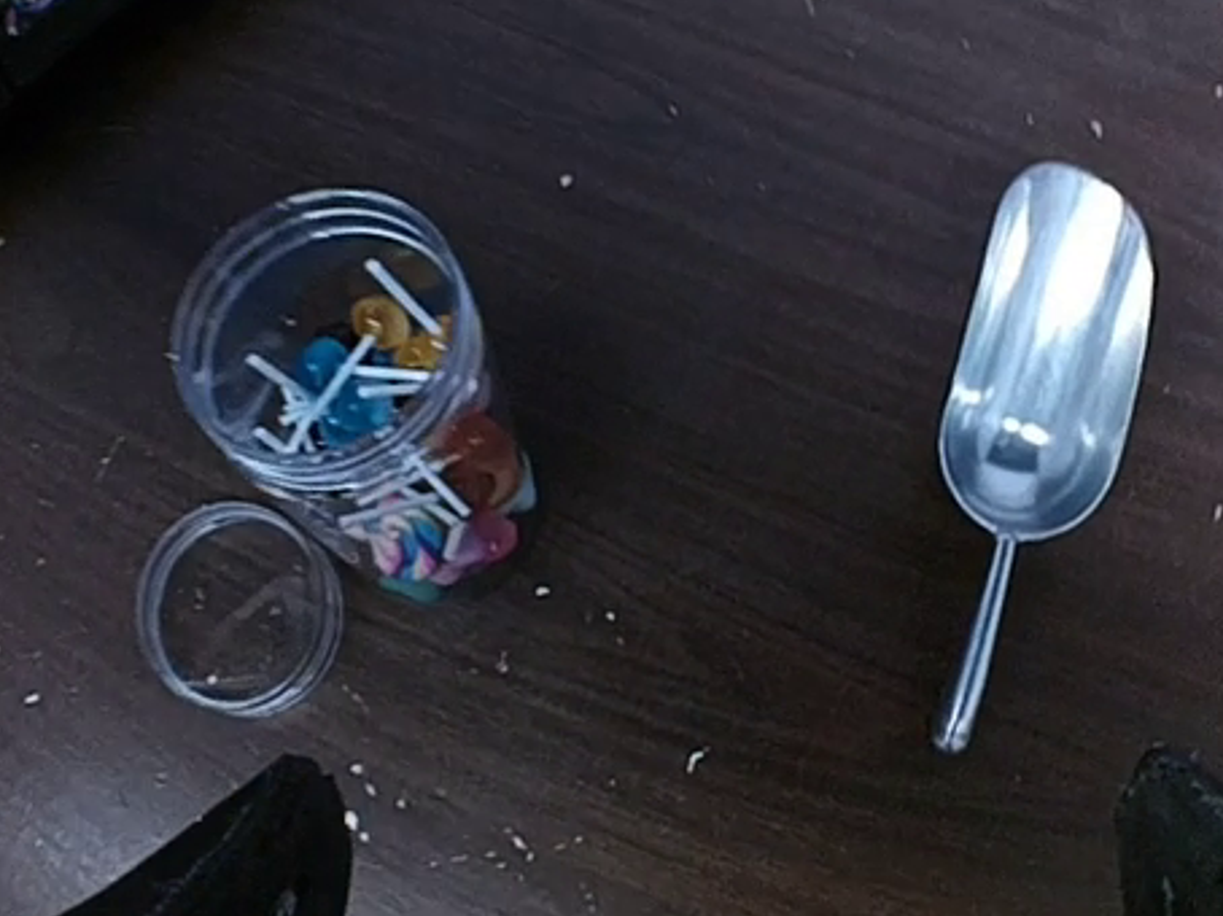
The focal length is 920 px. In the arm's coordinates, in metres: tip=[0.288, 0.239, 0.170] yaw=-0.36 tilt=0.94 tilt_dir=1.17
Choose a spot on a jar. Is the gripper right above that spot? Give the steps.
Jar: at (332, 362)
Where the gripper would land: (703, 817)
Gap right in the picture ~ -0.090 m
Gap up in the picture ~ 0.099 m
Picture right, in the arm's axes = (cos(yaw), sin(yaw)) = (cos(-0.36), sin(-0.36)) = (0.936, -0.352)
Picture up, in the arm's axes = (-sin(yaw), cos(yaw)) = (0.352, 0.936)
Move = gap right * picture right + gap up * picture up = -0.090 * (0.936, -0.352) + 0.099 * (0.352, 0.936) = (-0.049, 0.124) m
Goal = tip + move = (0.288, 0.239) + (-0.049, 0.124) = (0.239, 0.363) m
Length of the move = sqrt((-0.049)**2 + 0.124**2) = 0.133 m
Lined up (within 0.02 m)? 0.133 >= 0.02, so no
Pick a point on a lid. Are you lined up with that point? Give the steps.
Lid: at (235, 591)
Where the gripper would land: (703, 817)
Gap right in the picture ~ -0.146 m
Gap up in the picture ~ 0.059 m
Picture right, in the arm's axes = (cos(yaw), sin(yaw)) = (cos(-0.36), sin(-0.36)) = (0.936, -0.352)
Picture up, in the arm's axes = (-sin(yaw), cos(yaw)) = (0.352, 0.936)
Move = gap right * picture right + gap up * picture up = -0.146 * (0.936, -0.352) + 0.059 * (0.352, 0.936) = (-0.116, 0.107) m
Goal = tip + move = (0.288, 0.239) + (-0.116, 0.107) = (0.172, 0.346) m
Length of the move = sqrt((-0.116)**2 + 0.107**2) = 0.158 m
Lined up (within 0.02 m)? 0.158 >= 0.02, so no
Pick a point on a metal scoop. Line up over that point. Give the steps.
Metal scoop: at (1057, 335)
Where the gripper would land: (703, 817)
Gap right in the picture ~ 0.104 m
Gap up in the picture ~ 0.127 m
Picture right, in the arm's axes = (cos(yaw), sin(yaw)) = (cos(-0.36), sin(-0.36)) = (0.936, -0.352)
Picture up, in the arm's axes = (-sin(yaw), cos(yaw)) = (0.352, 0.936)
Move = gap right * picture right + gap up * picture up = 0.104 * (0.936, -0.352) + 0.127 * (0.352, 0.936) = (0.142, 0.082) m
Goal = tip + move = (0.288, 0.239) + (0.142, 0.082) = (0.430, 0.321) m
Length of the move = sqrt(0.142**2 + 0.082**2) = 0.164 m
Lined up before moving (within 0.02 m)? 0.164 >= 0.02, so no
